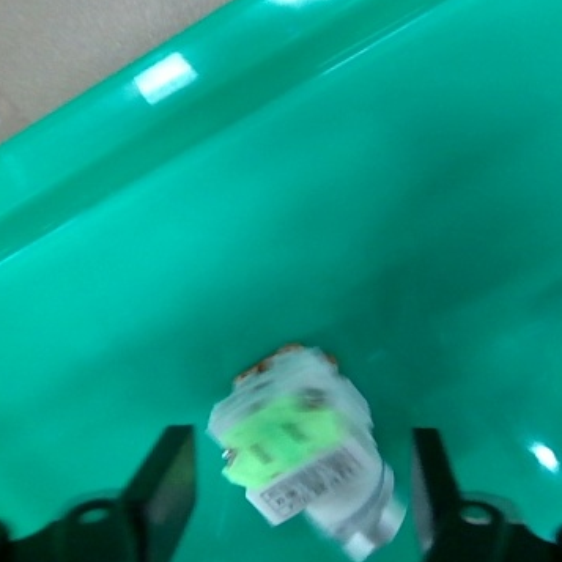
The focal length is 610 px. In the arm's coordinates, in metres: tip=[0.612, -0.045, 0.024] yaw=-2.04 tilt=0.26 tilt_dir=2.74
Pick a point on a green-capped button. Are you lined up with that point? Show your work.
Green-capped button: pixel (306, 458)
Going straight down, the gripper lands at: (302, 446)
Gap right in the picture ≈ 0.001 m
Gap up in the picture ≈ -0.004 m
Picture right, in the arm's axes = (cos(yaw), sin(yaw)) = (cos(-2.04), sin(-2.04)) = (-0.452, -0.892)
Picture up, in the arm's axes = (-sin(yaw), cos(yaw)) = (0.892, -0.452)
Move = gap right · picture right + gap up · picture up = 0.001 · (-0.452, -0.892) + (-0.004) · (0.892, -0.452) = (-0.004, 0.001) m
Target = tip + move = (0.612, -0.045) + (-0.004, 0.001) = (0.608, -0.044) m
Distance to move = √((-0.004)² + 0.001²) = 0.004 m
Lined up (within 0.02 m)? 0.004 < 0.02, so yes
